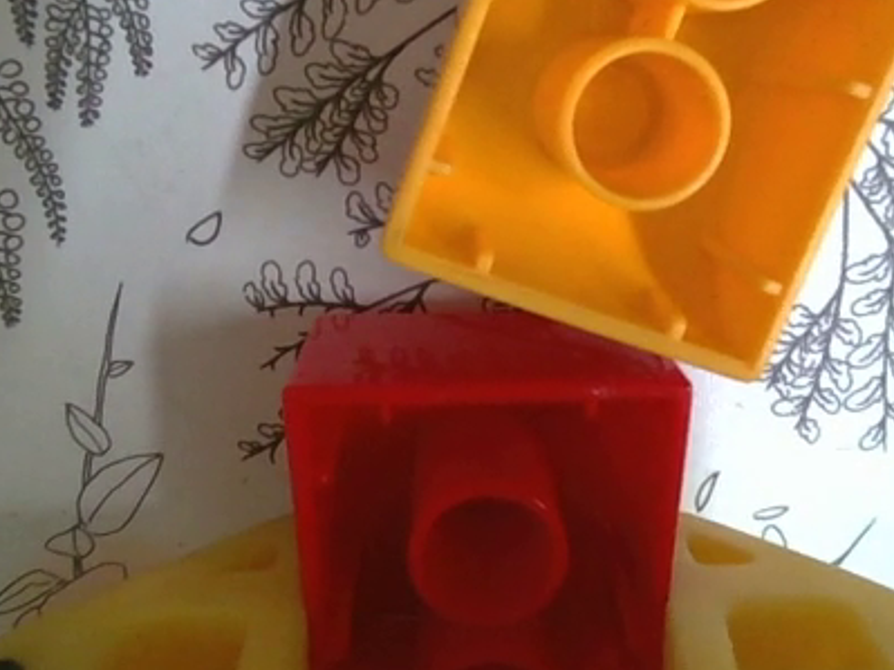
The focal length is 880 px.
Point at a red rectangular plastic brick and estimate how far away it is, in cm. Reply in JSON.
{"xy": [487, 460], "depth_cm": 7.0}
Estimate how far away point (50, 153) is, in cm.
8.5
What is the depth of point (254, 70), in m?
0.084
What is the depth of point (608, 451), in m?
0.073
